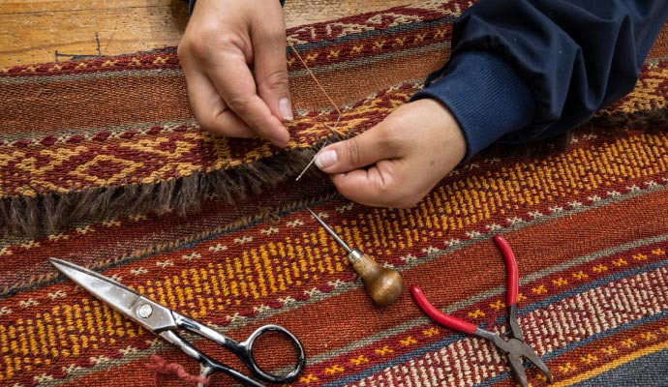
For my lab report, what is the width of the ribbed cuff at (482, 98)?
1. 3.1 cm 2. 4.9 cm 3. 12.2 cm 4. 7.7 cm
-> 4
depth from camera for the scissor handle loop at (268, 374)
1. 83.6 cm 2. 42.5 cm
-> 2
Is the scissor handle loop at (268, 374)'s width under 2 cm?
1. Yes 2. No
-> 2
If you stretched a string from the scissor handle loop at (268, 374) straight to the ribbed cuff at (482, 98), how long would it be?
1. 13.6 cm 2. 25.0 cm
-> 2
